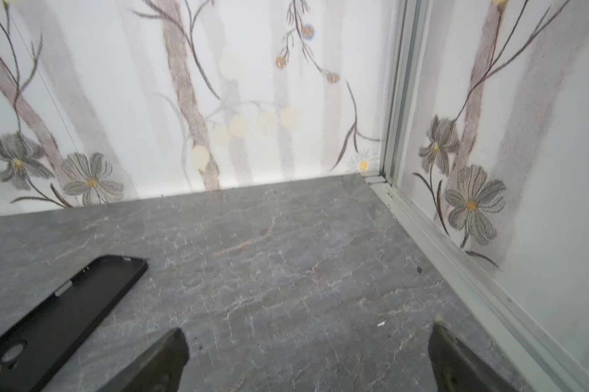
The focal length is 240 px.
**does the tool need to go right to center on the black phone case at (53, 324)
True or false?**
false

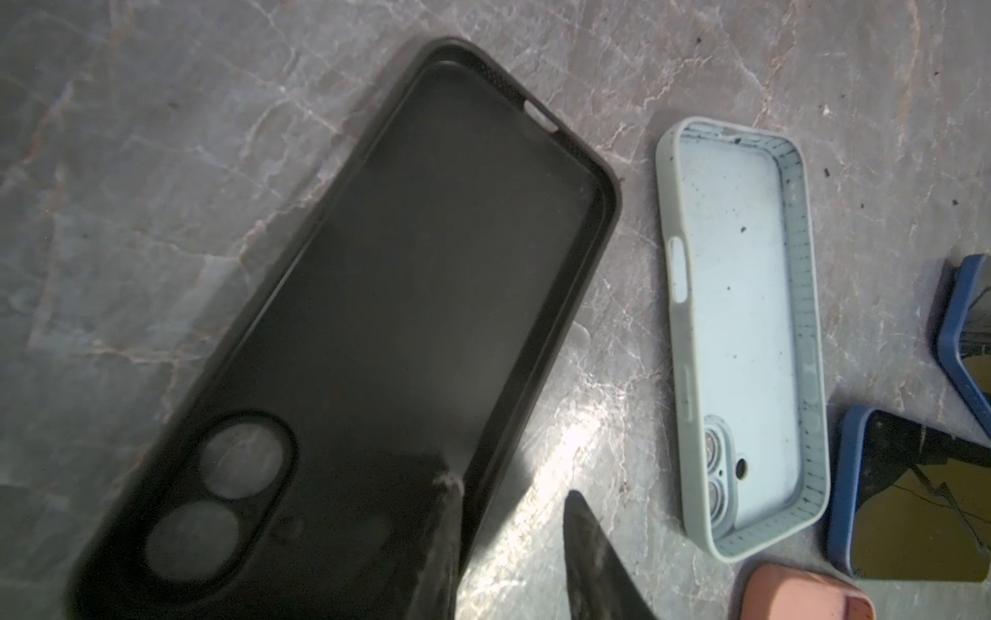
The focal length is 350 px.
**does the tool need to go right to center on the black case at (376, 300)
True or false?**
false

